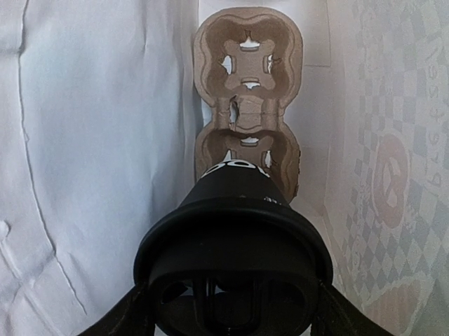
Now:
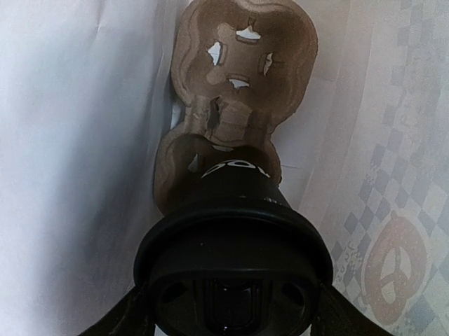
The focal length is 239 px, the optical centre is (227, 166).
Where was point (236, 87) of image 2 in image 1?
[249, 87]
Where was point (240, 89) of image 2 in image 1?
[252, 88]
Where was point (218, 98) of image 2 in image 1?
[235, 96]
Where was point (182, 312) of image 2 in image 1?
on the gripper
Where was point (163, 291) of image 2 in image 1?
on the gripper
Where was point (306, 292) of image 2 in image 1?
on the gripper
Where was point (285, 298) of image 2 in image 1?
on the gripper
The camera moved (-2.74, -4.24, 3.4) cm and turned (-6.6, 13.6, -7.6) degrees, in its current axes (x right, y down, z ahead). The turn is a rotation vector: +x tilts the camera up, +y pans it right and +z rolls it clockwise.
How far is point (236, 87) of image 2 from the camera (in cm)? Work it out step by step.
Same point in image 1: (249, 87)
Lens distortion: small
Corrected for the turn = (249, 87) rotated by (6.6, -13.6, 7.6) degrees = (204, 55)
Disparity in x = 204 - 236 = -32 px
Pixels from centre = 204 - 227 = -23 px
Depth = (focal length × move right - pixels from centre × move ahead) / disparity = (239 × (-2.74) - (-23) × 3.4) / (-32) = (-654.86 - (-78.2)) / (-32) = -576.66 / (-32) = 18.0 cm
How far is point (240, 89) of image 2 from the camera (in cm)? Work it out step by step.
Same point in image 1: (252, 88)
Lens distortion: small
Corrected for the turn = (252, 88) rotated by (6.6, -13.6, 7.6) degrees = (207, 57)
Disparity in x = 207 - 240 = -33 px
Pixels from centre = 207 - 227 = -20 px
Depth = (focal length × move right - pixels from centre × move ahead) / disparity = (239 × (-2.74) - (-20) × 3.4) / (-33) = (-654.86 - (-68)) / (-33) = -586.86 / (-33) = 17.8 cm
